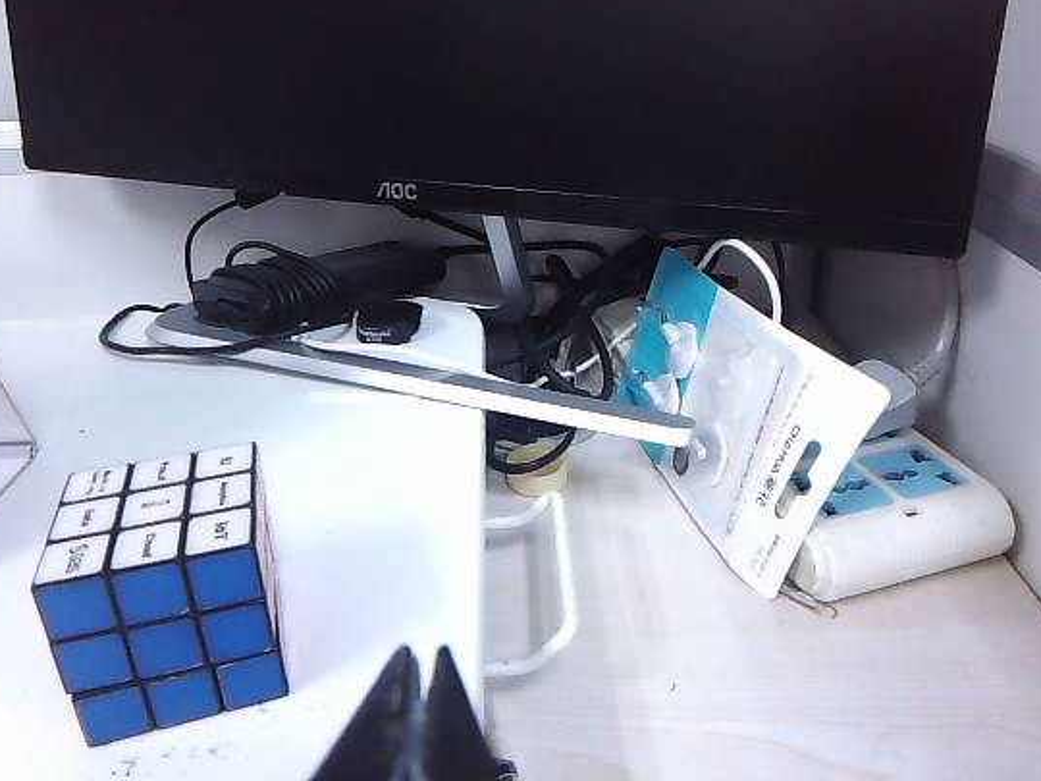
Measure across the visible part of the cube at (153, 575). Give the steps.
True size ≈ 7.8 cm
Opposite edges: (135, 463), (178, 724)
Apparent size = √((178 − 135)² + (724 − 463)²) = 265 px
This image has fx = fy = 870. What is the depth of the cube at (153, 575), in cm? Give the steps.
Depth = focal length × true size ÷ apparent size = 870 × 7.8 ÷ 265 = 25.6 cm
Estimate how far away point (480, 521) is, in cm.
34.2
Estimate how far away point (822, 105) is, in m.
0.377
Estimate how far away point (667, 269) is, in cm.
48.5
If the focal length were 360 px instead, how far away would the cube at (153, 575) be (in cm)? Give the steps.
Depth = focal length × true size ÷ apparent size = 360 × 7.8 ÷ 265 = 10.6 cm
